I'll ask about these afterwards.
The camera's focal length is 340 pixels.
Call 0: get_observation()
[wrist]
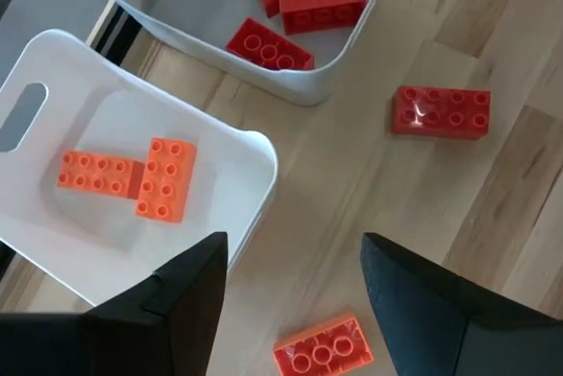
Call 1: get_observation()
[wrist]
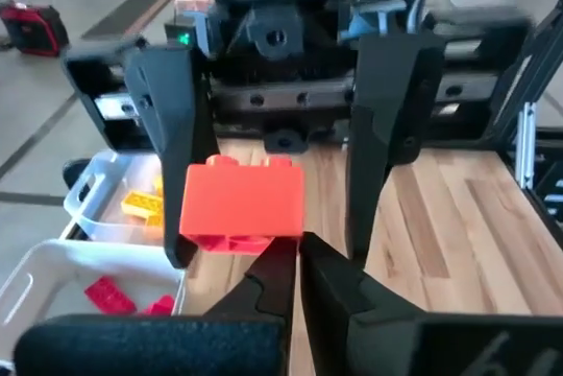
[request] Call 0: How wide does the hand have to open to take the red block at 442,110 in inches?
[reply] It's about 1.4 inches across.
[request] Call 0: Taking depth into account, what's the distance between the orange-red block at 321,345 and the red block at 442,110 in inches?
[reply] About 7.4 inches.
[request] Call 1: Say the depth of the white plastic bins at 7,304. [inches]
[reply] Roughly 14.4 inches.
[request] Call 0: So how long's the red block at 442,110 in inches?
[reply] Probably 2.6 inches.
